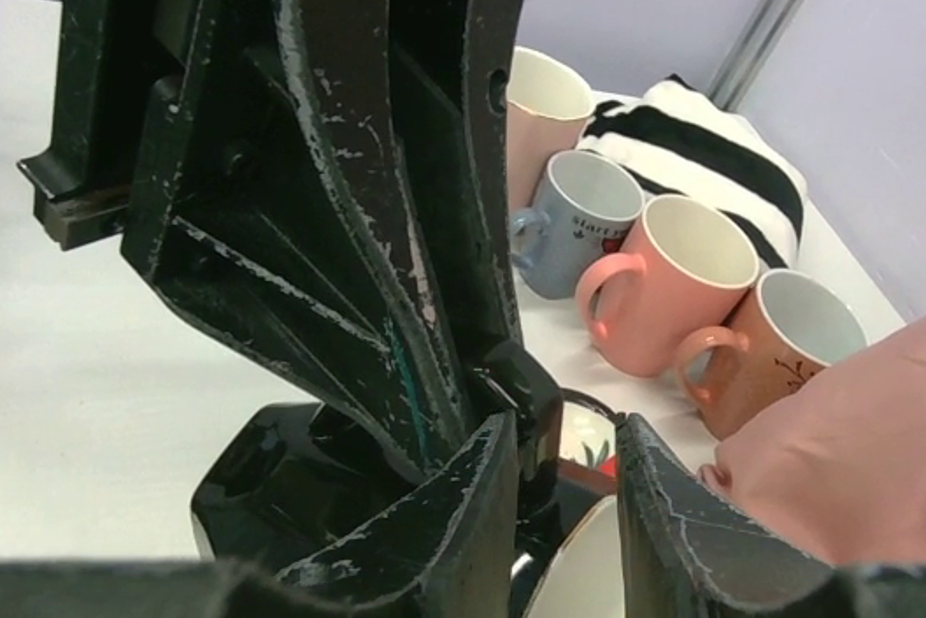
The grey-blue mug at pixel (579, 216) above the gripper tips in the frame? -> Yes
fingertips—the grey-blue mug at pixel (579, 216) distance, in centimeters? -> Roughly 32.8 centimeters
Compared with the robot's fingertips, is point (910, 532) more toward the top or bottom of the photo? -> Bottom
